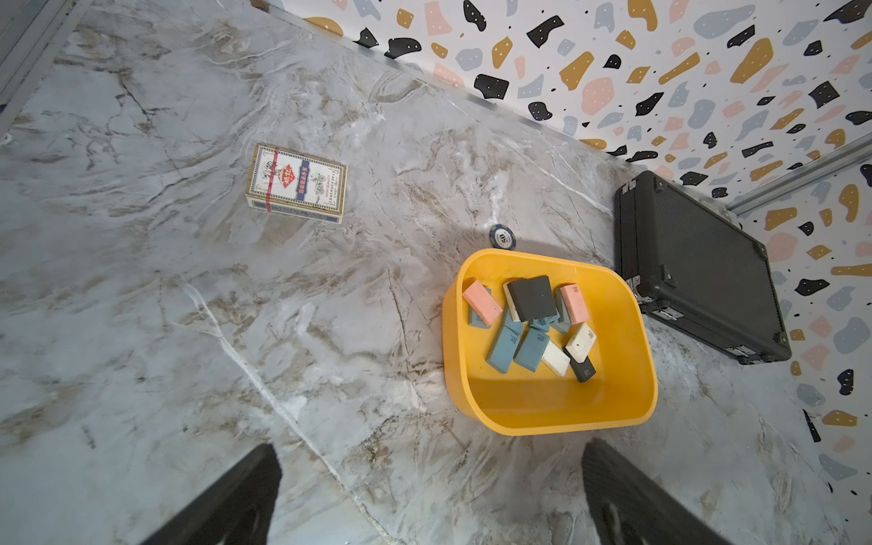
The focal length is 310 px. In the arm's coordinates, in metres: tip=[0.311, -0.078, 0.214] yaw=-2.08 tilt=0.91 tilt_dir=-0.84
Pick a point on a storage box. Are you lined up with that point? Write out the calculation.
Storage box: pixel (542, 401)
Where the gripper would land, going straight down: (343, 430)
Offset right in the image ~ 0.218 m
Offset up in the image ~ 0.023 m
Image right, in the arm's axes = (cos(yaw), sin(yaw)) = (cos(-2.08), sin(-2.08)) = (-0.487, -0.873)
Image up, in the arm's axes = (-sin(yaw), cos(yaw)) = (0.873, -0.487)
Move = offset right * image right + offset up * image up = 0.218 * (-0.487, -0.873) + 0.023 * (0.873, -0.487) = (-0.086, -0.202) m
New position = tip + move = (0.311, -0.078) + (-0.086, -0.202) = (0.225, -0.280) m
Length of the move = sqrt((-0.086)**2 + (-0.202)**2) = 0.220 m
Lined up (within 0.02 m)? 0.220 >= 0.02, so no
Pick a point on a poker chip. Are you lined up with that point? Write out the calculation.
Poker chip: pixel (502, 236)
Where the gripper would land, going straight down: (343, 430)
Offset right in the image ~ 0.183 m
Offset up in the image ~ 0.216 m
Image right, in the arm's axes = (cos(yaw), sin(yaw)) = (cos(-2.08), sin(-2.08)) = (-0.487, -0.873)
Image up, in the arm's axes = (-sin(yaw), cos(yaw)) = (0.873, -0.487)
Move = offset right * image right + offset up * image up = 0.183 * (-0.487, -0.873) + 0.216 * (0.873, -0.487) = (0.099, -0.265) m
New position = tip + move = (0.311, -0.078) + (0.099, -0.265) = (0.410, -0.343) m
Length of the move = sqrt(0.099**2 + (-0.265)**2) = 0.283 m
Lined up (within 0.02 m)? 0.283 >= 0.02, so no
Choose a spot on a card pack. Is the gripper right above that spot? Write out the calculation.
Card pack: pixel (298, 183)
Where the gripper would land, going straight down: (343, 430)
Offset right in the image ~ -0.067 m
Offset up in the image ~ 0.212 m
Image right, in the arm's axes = (cos(yaw), sin(yaw)) = (cos(-2.08), sin(-2.08)) = (-0.487, -0.873)
Image up, in the arm's axes = (-sin(yaw), cos(yaw)) = (0.873, -0.487)
Move = offset right * image right + offset up * image up = -0.067 * (-0.487, -0.873) + 0.212 * (0.873, -0.487) = (0.218, -0.045) m
New position = tip + move = (0.311, -0.078) + (0.218, -0.045) = (0.529, -0.123) m
Length of the move = sqrt(0.218**2 + (-0.045)**2) = 0.223 m
Lined up (within 0.02 m)? 0.223 >= 0.02, so no
